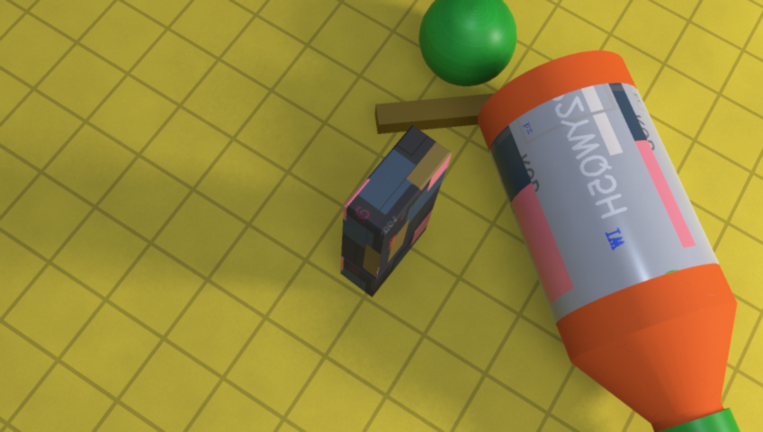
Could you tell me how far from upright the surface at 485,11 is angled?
80°
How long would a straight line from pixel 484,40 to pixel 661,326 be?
139mm
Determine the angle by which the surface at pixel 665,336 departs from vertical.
53°
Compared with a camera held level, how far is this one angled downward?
69°
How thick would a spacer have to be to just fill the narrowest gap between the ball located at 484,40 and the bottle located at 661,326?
21mm
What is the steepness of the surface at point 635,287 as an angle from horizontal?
22°
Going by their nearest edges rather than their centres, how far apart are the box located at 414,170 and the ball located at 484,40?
59mm
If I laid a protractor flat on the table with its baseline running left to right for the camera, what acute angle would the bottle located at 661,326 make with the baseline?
73°
